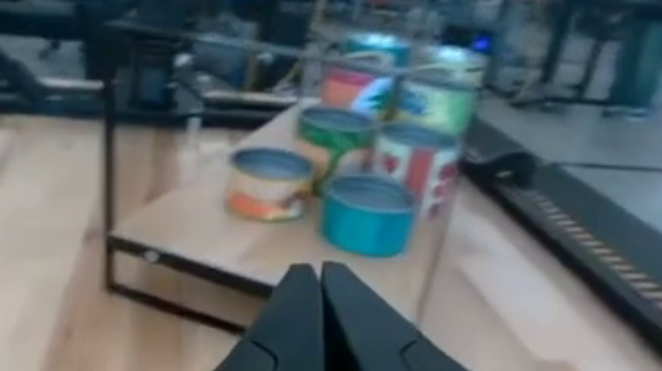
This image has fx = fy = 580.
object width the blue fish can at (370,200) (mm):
60
